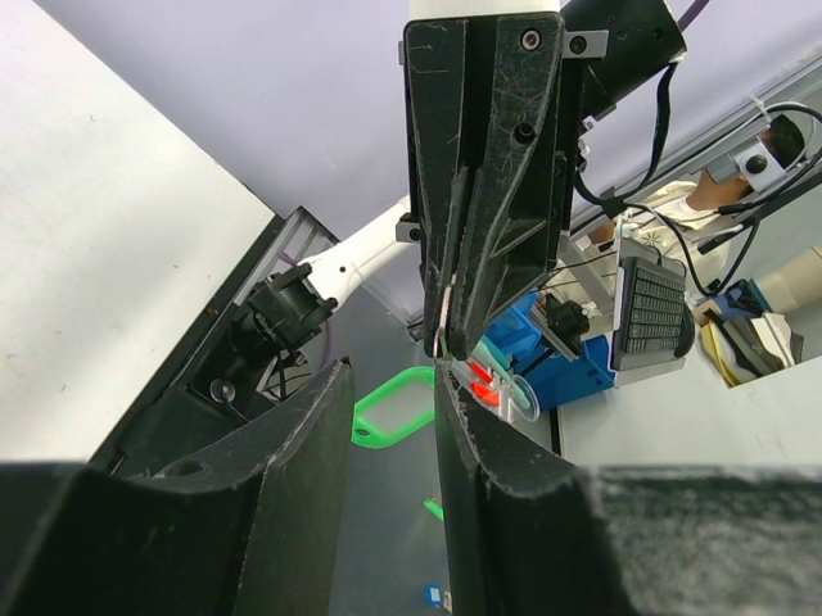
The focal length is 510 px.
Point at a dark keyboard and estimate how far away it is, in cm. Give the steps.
Position in the image: (646, 339)
Edges: (644, 365), (655, 263)
Size in pixels = sqrt((655 - 644)^2 + (365 - 263)^2) = 103 px
Physical size: about 14.4 cm
Depth = focal length * physical size / size in pixels = 510 * 14.4 / 103 = 71.3 cm
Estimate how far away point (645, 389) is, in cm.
267.9
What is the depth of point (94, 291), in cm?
52.2
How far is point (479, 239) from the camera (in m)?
0.169
